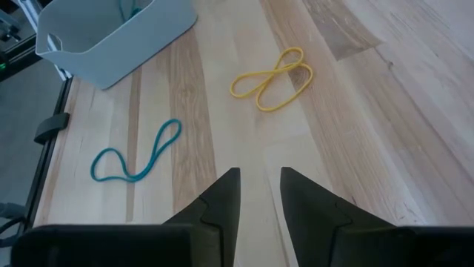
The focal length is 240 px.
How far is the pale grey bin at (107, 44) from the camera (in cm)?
29.4
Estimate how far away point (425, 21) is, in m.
0.203
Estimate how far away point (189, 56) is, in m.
0.300
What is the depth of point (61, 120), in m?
0.333
